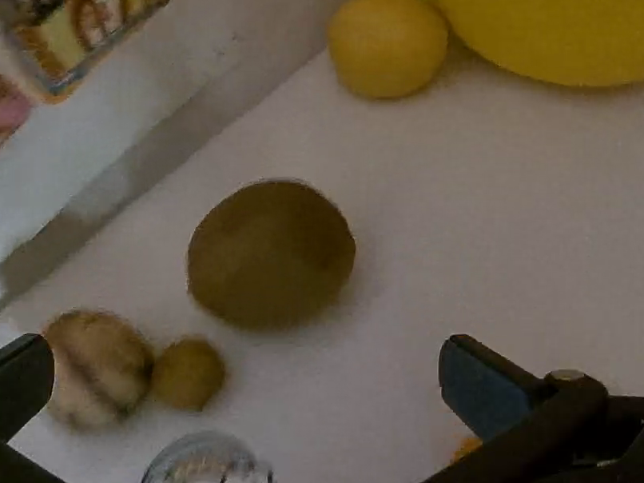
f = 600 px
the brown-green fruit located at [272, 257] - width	6.4 centimetres.
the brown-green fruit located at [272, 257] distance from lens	21.6 centimetres.
